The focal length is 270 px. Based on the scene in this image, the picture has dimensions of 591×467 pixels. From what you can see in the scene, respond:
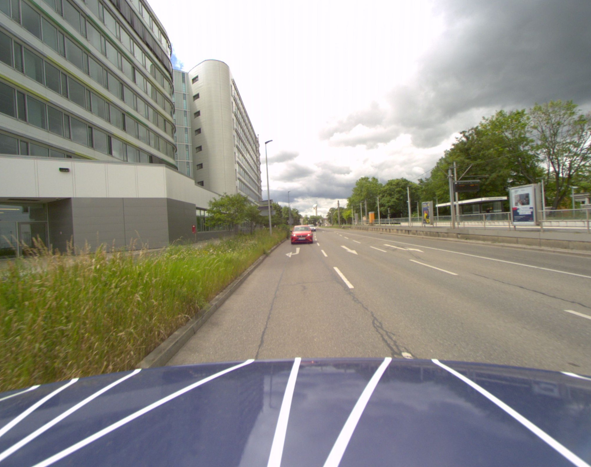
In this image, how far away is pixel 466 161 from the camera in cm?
3439

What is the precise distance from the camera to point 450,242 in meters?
18.2

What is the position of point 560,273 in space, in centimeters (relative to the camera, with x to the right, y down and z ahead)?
(792, 119, 793)

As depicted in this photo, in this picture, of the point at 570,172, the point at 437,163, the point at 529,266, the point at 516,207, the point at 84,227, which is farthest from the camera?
the point at 437,163

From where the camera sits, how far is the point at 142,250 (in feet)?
62.3

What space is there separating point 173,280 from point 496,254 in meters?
13.7

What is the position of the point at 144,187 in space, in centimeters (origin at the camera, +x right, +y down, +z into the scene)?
(-1034, -316, 1830)

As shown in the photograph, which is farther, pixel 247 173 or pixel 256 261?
pixel 247 173

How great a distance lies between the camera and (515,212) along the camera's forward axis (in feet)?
41.8

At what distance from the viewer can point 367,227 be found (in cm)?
4099

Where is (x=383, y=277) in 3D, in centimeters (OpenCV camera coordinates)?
(279, 137, 847)

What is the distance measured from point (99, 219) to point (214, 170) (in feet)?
107

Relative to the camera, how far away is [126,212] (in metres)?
17.8

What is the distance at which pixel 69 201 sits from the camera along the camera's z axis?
53.8 feet

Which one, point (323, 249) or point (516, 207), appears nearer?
point (516, 207)

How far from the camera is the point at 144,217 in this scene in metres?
18.3

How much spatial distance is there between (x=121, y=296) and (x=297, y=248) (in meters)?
14.6

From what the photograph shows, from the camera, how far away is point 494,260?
10.7 meters

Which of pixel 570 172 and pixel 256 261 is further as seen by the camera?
pixel 570 172

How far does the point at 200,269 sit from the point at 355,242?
730 inches

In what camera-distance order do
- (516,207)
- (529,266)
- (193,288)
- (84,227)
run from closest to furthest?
(193,288) < (529,266) < (516,207) < (84,227)

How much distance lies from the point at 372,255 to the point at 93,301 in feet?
41.1

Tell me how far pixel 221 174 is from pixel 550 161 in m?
51.4
